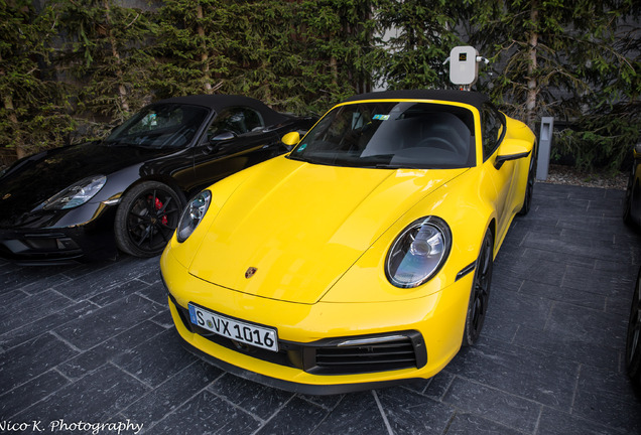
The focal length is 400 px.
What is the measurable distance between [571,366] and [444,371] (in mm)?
636

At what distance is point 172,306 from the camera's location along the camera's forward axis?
6.82ft

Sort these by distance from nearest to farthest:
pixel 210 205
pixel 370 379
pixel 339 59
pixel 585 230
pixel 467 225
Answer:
1. pixel 370 379
2. pixel 467 225
3. pixel 210 205
4. pixel 585 230
5. pixel 339 59

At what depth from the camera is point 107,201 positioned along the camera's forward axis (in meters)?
3.14

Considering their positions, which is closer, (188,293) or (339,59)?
(188,293)

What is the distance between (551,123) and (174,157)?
16.1 ft

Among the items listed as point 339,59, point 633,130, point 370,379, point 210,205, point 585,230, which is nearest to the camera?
point 370,379

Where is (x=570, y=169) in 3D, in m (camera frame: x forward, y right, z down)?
(6.27, 3.93, -0.75)

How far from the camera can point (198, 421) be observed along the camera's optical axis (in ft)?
5.77

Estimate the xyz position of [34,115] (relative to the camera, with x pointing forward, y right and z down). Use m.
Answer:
(6.33, -4.52, -1.62)

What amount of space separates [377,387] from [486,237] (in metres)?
1.03

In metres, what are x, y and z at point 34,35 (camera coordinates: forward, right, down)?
(5.70, -4.07, -2.59)

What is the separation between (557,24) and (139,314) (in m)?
6.36

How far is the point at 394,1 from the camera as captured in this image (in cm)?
683

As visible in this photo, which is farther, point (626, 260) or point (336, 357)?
point (626, 260)

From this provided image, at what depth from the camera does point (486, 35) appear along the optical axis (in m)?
6.41

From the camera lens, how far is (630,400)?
177 cm

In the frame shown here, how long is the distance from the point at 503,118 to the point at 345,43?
4880 mm

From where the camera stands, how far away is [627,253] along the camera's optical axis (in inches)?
129

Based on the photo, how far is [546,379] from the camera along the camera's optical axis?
1.92 m

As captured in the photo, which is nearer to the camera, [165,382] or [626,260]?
[165,382]

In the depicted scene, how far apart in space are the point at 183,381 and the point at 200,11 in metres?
7.30

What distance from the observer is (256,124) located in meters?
4.55
